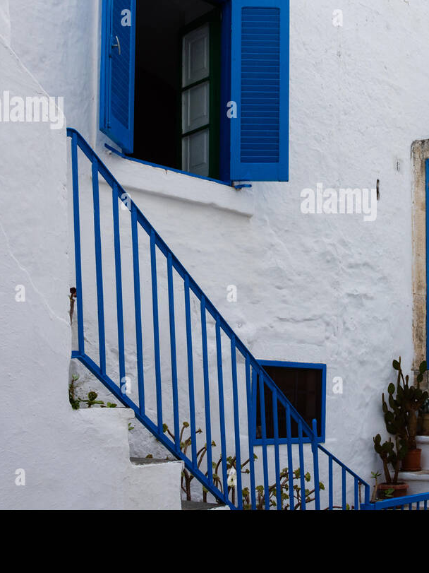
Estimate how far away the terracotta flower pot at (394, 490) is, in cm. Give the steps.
Edge pixels: (375, 492), (408, 487)
Physical size ≈ 25.8 cm
Apparent size = √((408 − 375)² + (492 − 487)²) = 33 px
Focal length ≈ 880 px
Distance = focal length × physical size / apparent size = 880 × 25.8 / 33 = 688.0 cm
